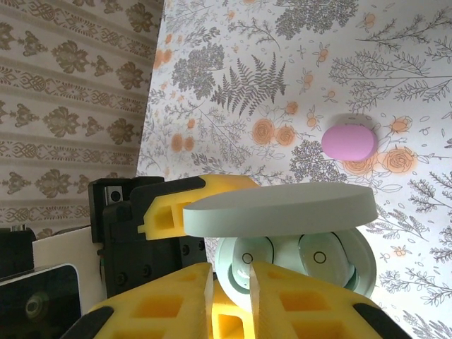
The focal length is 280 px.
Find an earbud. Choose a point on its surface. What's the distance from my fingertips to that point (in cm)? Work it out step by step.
Where the fingertips would meet: at (231, 274), depth: about 9.3 cm
Earbud: at (325, 263), depth: about 9.4 cm
Forward = object depth - fingertip depth = 9.4 - 9.3 = 0.1 cm
Right of the fingertips: about 3.2 cm
Down from the fingertips: about -0.3 cm
Straight-line distance = sqrt(forward^2 + right^2 + down^2) = sqrt(0.1^2 + 3.2^2 + (-0.3)^2) = 3.2 cm
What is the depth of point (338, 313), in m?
0.059
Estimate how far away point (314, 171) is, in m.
0.363
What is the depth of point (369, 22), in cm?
32.5
